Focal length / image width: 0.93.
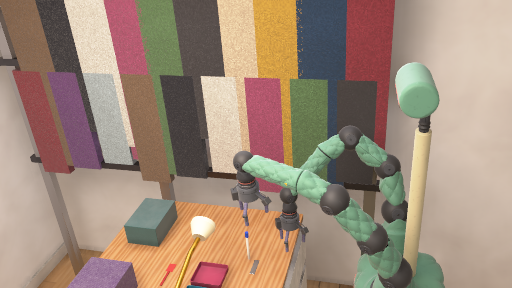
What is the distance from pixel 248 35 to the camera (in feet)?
7.106

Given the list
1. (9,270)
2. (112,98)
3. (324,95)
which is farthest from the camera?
(9,270)

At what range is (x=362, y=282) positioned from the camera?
1863 millimetres

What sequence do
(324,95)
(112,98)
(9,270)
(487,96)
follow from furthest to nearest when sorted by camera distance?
(9,270), (112,98), (487,96), (324,95)

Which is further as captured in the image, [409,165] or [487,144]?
[409,165]

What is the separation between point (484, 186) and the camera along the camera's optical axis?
8.498ft

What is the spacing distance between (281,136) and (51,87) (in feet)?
4.212

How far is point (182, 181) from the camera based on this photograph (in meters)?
3.114

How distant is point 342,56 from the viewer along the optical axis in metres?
2.102

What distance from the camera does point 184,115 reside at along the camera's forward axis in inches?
96.91

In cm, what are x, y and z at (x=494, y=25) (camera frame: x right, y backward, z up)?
(109.5, -219.5, 54.4)

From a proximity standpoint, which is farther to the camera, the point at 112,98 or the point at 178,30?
the point at 112,98

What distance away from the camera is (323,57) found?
212.6 centimetres

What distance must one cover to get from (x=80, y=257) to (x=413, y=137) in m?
2.338

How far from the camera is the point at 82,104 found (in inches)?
102.19

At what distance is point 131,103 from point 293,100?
2.844 ft

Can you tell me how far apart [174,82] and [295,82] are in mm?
612

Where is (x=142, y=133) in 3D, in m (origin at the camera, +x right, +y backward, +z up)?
(-0.614, -2.586, 0.057)

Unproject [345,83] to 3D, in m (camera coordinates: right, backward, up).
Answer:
(0.404, -2.158, 0.273)

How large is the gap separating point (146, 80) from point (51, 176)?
1.039 m

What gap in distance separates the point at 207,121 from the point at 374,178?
887 millimetres

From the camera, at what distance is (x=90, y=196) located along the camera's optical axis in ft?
11.144
